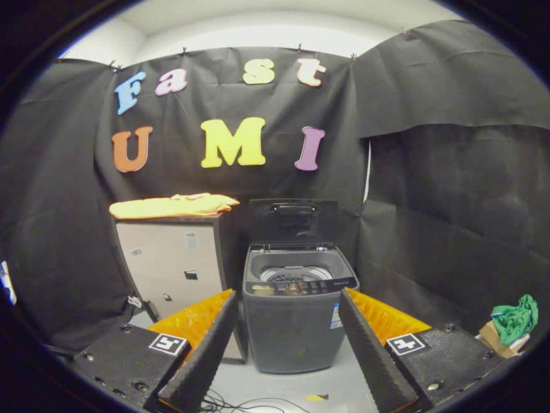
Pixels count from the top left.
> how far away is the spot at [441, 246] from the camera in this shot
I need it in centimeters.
It's roughly 61.7 cm from the lens.
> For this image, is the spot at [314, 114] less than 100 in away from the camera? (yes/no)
Yes.
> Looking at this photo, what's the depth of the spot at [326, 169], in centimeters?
Depth: 114.1 cm.
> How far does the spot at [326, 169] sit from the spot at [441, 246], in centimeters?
Best guess: 78.6 cm.
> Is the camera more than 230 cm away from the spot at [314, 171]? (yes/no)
No.
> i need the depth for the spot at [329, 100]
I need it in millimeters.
Estimated at 1034 mm.
